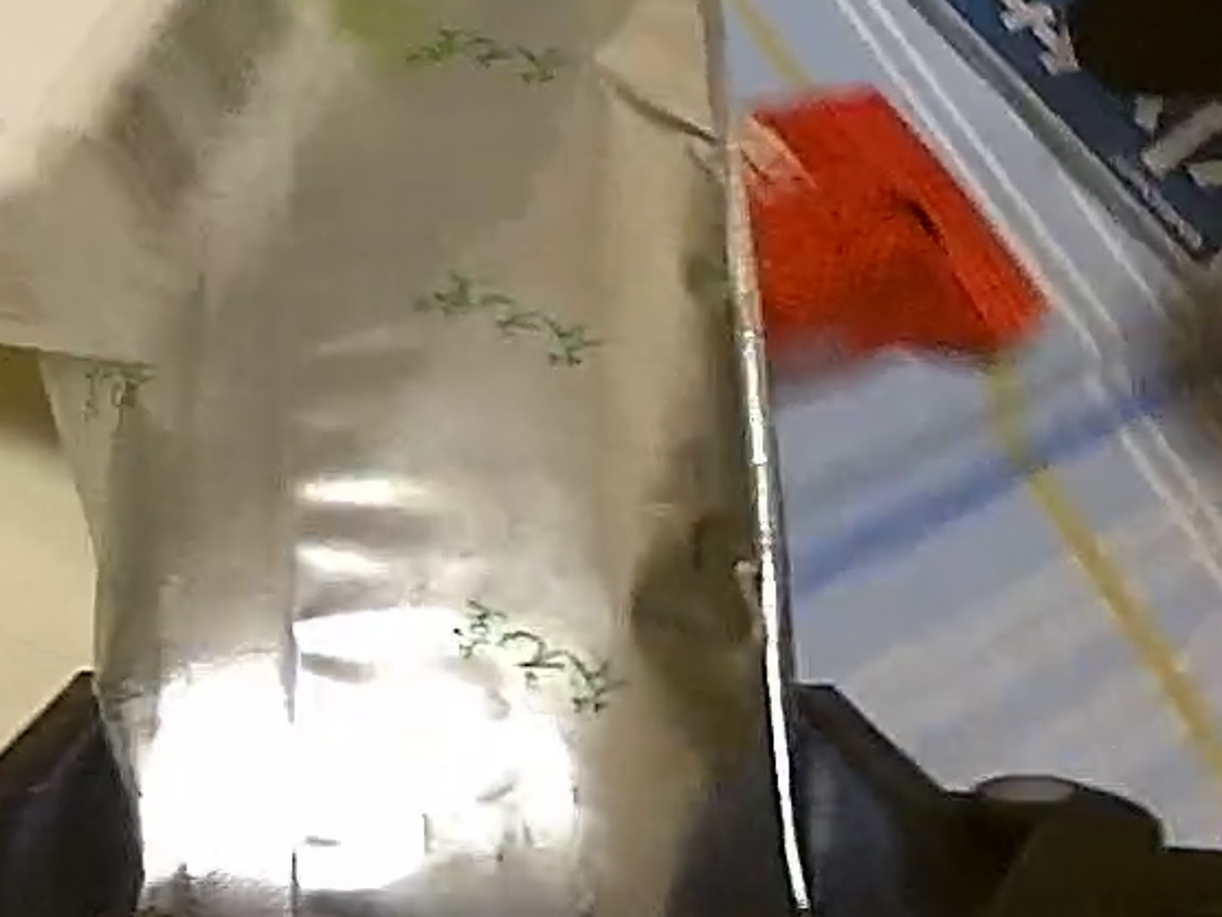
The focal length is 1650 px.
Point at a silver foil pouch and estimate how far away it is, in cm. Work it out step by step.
Pixel: (440, 471)
Edge pixels: (89, 499), (770, 496)
Size in pixels = √((770 - 89)² + (499 - 496)²) = 681 px
Real size ≈ 5.3 cm
Depth = focal length × real size / size in pixels = 1650 × 5.3 / 681 = 12.8 cm
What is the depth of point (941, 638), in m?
0.191
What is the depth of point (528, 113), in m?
0.136
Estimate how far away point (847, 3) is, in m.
0.244
